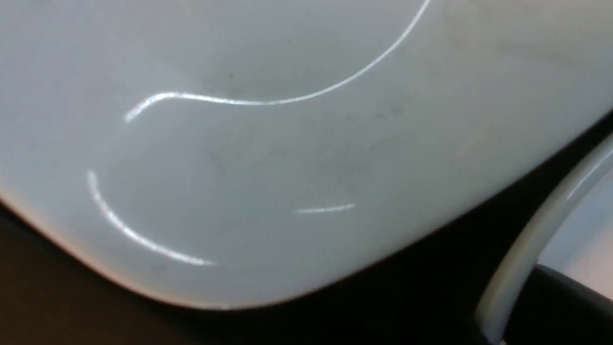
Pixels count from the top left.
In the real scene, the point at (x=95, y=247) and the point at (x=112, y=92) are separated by 3 centimetres, point to point.
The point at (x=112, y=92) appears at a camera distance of 8 centimetres.
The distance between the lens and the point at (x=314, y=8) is 9 centimetres.
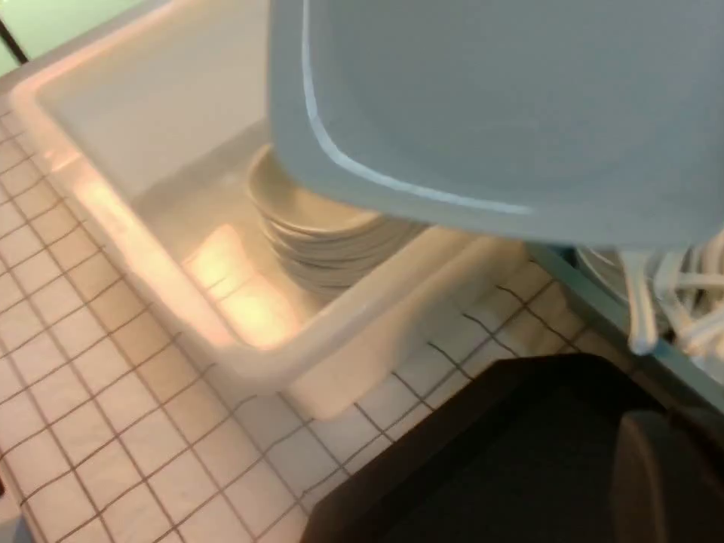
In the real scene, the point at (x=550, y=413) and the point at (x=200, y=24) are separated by 47 centimetres, point to point.
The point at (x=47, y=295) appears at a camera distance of 66 centimetres.
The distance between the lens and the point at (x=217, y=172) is 72 centimetres.
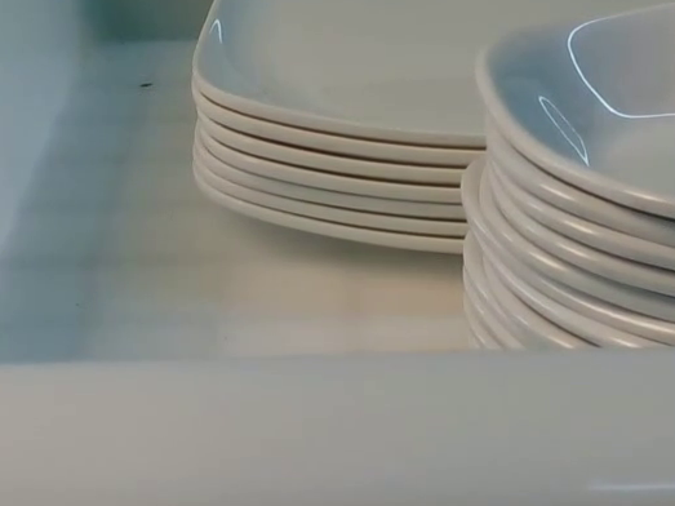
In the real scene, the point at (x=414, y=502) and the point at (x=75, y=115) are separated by 42 centimetres, point to point.
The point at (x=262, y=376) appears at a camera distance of 15 centimetres.
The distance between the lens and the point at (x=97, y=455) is 15 centimetres.
